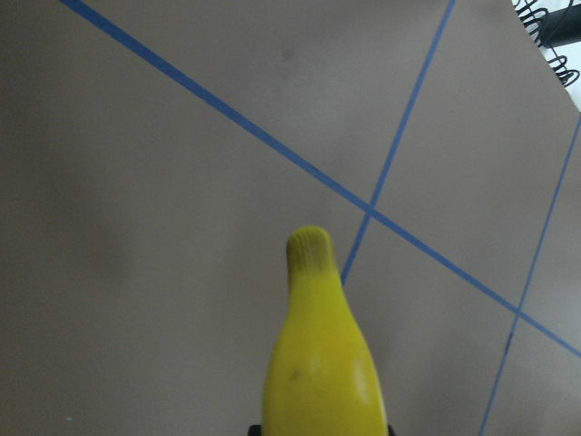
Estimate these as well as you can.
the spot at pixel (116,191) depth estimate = 34.1 cm
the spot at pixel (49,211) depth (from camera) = 31.7 cm
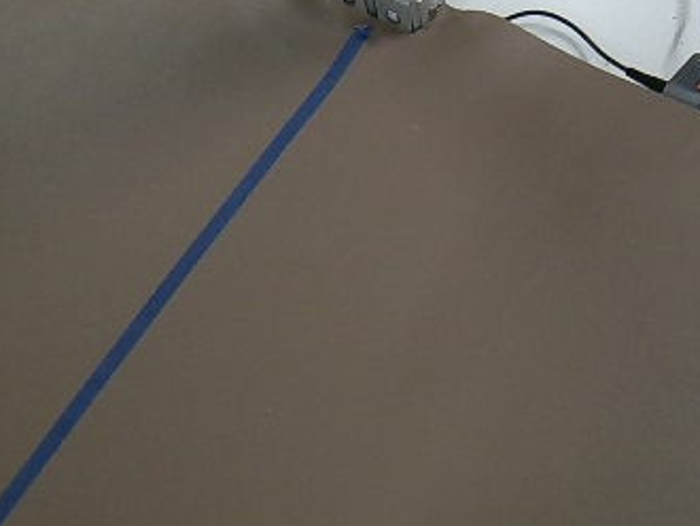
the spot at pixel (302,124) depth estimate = 59.1 cm
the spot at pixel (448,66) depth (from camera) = 59.3 cm
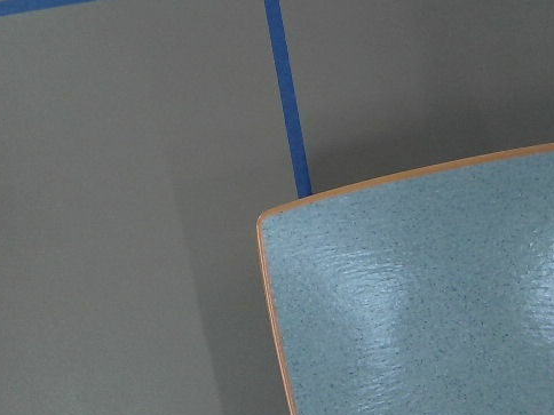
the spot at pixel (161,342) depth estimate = 36.8 cm
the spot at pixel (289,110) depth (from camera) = 35.8 cm
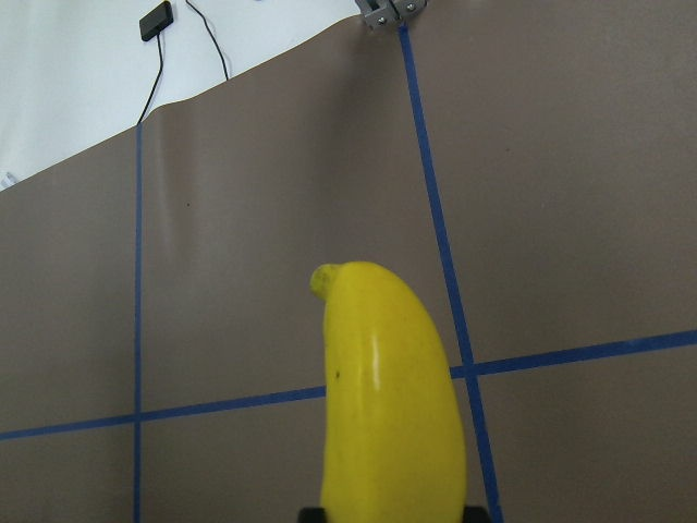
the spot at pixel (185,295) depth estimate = 60.4 cm
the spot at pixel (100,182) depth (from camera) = 73.0 cm
